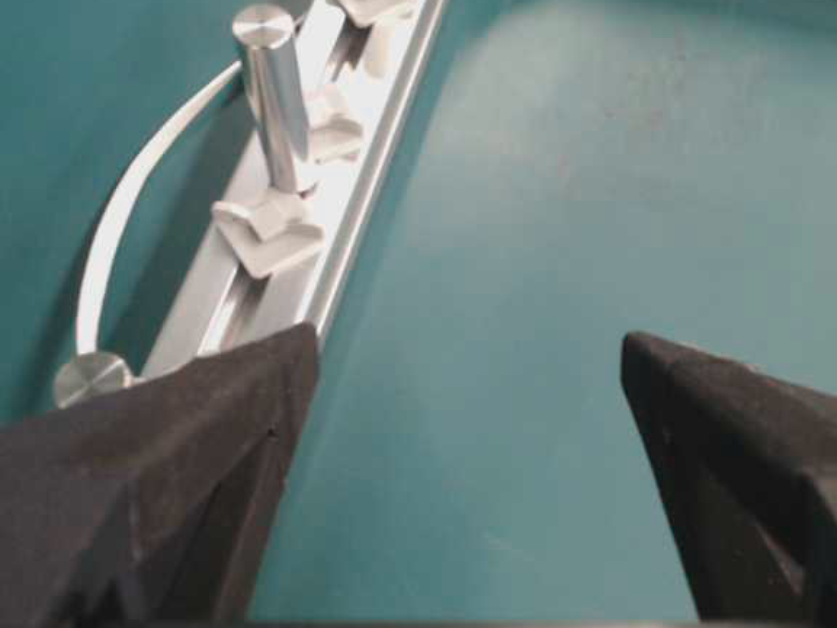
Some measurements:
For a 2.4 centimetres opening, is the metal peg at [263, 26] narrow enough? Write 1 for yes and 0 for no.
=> 1
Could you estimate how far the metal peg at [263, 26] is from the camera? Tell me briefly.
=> The distance from the camera to the metal peg at [263, 26] is 6.8 inches.
